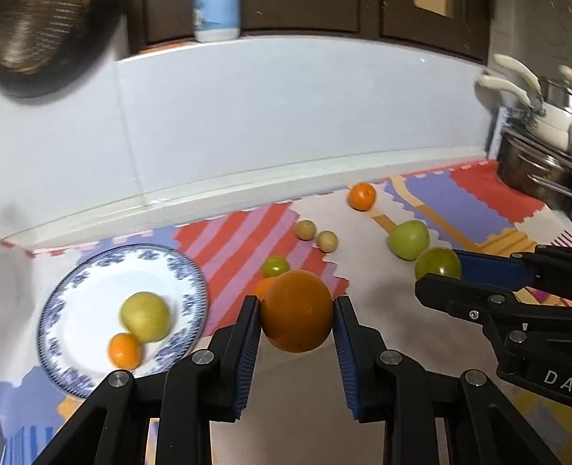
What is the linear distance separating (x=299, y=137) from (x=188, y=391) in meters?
0.383

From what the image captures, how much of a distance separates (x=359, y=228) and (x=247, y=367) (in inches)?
12.81

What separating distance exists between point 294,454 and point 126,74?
0.415 m

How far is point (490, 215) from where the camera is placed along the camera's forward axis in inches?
16.12

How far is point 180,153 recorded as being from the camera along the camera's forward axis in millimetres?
354

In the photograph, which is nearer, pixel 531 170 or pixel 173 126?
pixel 173 126

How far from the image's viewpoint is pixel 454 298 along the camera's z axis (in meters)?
0.121

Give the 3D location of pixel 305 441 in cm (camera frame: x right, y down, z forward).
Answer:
(1.3, 15.8, 17.5)

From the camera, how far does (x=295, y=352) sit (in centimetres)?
11.5

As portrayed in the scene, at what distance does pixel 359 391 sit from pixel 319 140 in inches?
15.37

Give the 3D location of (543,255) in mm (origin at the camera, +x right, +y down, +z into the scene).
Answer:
(159, 14, 124)

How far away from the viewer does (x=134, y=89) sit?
0.925 ft

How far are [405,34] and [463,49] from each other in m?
0.189

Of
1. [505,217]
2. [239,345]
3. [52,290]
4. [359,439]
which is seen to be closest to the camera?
[239,345]

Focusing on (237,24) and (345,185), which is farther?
(345,185)

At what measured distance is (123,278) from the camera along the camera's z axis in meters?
0.312

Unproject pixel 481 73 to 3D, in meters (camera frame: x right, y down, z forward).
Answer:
(0.405, -0.335, 0.428)

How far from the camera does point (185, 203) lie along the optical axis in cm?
38.0

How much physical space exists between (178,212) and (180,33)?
0.259 m

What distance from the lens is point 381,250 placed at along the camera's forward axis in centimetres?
35.0

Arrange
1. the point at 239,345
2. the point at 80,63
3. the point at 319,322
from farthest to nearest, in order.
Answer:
1. the point at 80,63
2. the point at 319,322
3. the point at 239,345

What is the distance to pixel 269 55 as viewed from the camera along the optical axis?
316 millimetres

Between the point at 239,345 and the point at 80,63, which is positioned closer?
the point at 239,345
